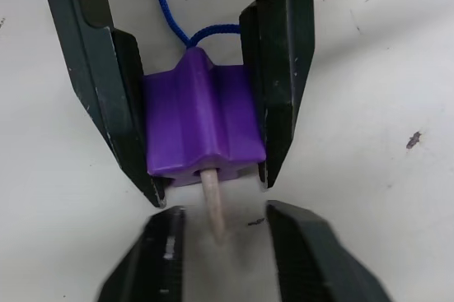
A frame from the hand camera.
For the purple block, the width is 3.0 centimetres.
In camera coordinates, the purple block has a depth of 8.2 centimetres.
